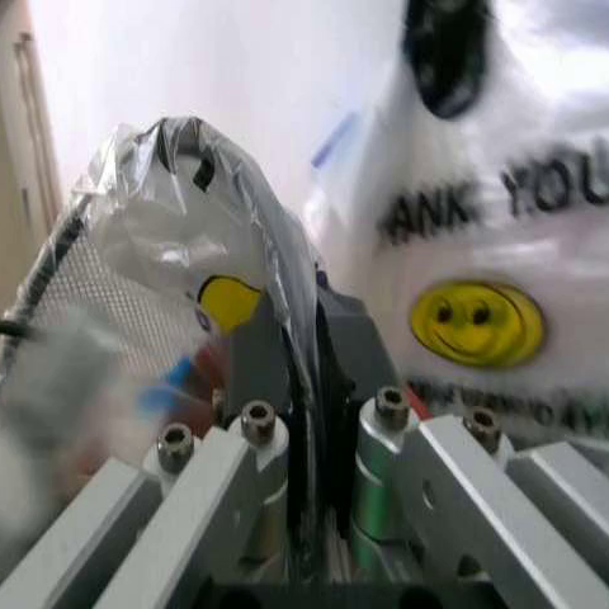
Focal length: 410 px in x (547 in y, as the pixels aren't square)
The estimate for the length of the smiley at (471,322) is 11.8 centimetres.
